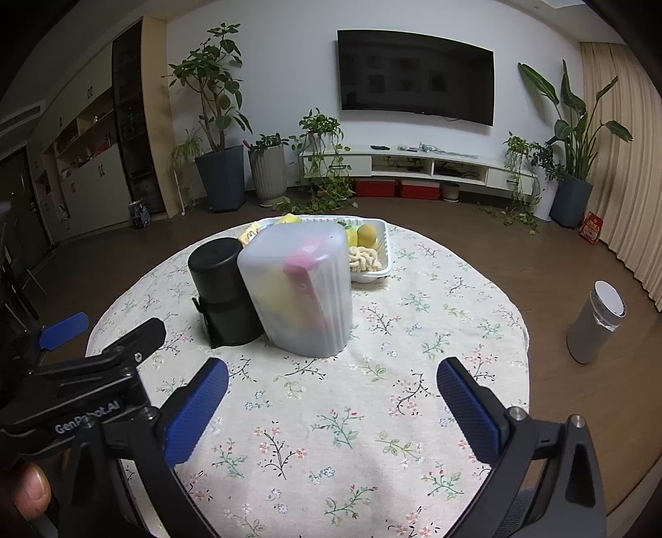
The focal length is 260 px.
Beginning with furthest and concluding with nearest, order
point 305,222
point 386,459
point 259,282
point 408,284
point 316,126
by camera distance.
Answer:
point 316,126
point 408,284
point 305,222
point 259,282
point 386,459

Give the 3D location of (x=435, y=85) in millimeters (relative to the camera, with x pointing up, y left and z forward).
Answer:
(1649, -841, 1446)

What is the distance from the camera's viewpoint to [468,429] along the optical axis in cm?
7.0

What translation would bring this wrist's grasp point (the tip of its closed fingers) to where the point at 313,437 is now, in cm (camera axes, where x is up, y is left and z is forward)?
(-10.3, 1.8, 7.8)

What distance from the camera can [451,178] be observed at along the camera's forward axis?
174.2 centimetres

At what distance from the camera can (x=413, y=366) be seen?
10.33 inches

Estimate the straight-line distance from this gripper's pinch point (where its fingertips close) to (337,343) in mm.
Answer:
149

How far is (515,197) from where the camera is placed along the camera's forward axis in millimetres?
1696

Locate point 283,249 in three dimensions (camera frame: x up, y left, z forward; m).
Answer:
(0.036, 0.045, 0.234)

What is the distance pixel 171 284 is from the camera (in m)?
0.407

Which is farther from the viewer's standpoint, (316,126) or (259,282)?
(316,126)

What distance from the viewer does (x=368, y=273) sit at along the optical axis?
0.354 meters

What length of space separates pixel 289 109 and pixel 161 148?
1284 mm

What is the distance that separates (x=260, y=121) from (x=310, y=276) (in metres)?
2.172

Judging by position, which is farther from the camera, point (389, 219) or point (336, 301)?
point (389, 219)

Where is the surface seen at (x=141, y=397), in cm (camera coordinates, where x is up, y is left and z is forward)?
(-4.5, 7.8, 7.5)

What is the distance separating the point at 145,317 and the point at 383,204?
1807 millimetres

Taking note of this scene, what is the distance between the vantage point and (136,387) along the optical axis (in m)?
0.073

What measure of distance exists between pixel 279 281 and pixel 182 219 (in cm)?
229.3

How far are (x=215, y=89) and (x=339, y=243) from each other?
2265mm

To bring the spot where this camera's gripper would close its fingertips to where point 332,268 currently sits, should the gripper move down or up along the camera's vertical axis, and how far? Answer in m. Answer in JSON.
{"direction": "up", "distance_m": 0.053}

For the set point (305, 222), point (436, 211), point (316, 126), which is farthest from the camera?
point (436, 211)

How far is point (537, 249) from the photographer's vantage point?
4.376 ft

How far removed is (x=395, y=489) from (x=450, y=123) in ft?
7.797

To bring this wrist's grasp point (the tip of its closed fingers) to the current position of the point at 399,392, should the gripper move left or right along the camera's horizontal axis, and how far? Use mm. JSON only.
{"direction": "right", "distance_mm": 69}

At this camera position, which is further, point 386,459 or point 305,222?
point 305,222

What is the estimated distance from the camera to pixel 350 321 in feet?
0.958
